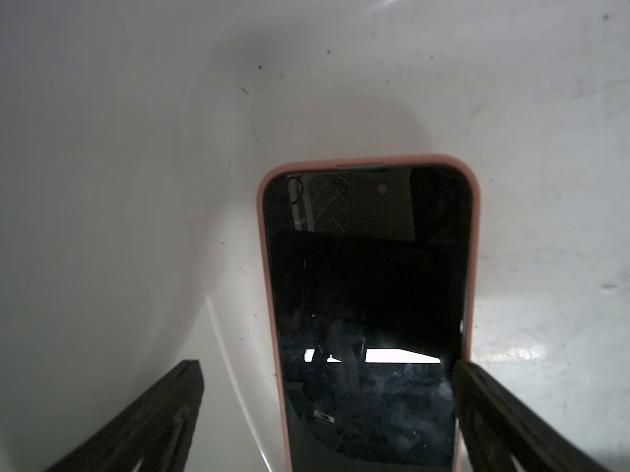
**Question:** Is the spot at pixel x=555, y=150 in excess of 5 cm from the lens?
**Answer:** Yep

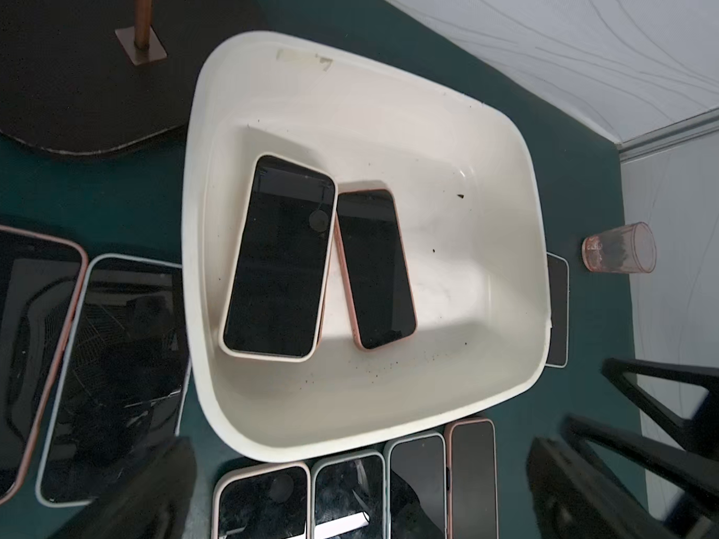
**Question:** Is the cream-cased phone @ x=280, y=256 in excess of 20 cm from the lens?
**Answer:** Yep

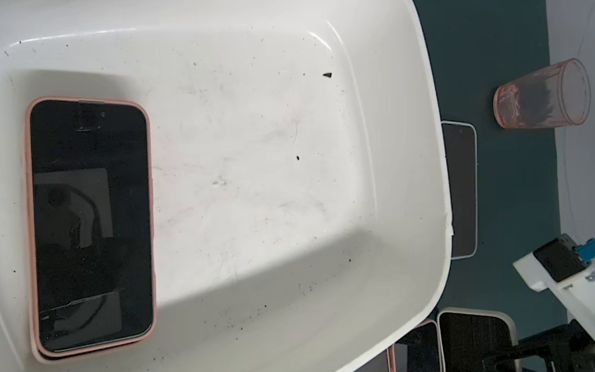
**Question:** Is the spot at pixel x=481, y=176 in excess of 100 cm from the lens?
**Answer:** Nope

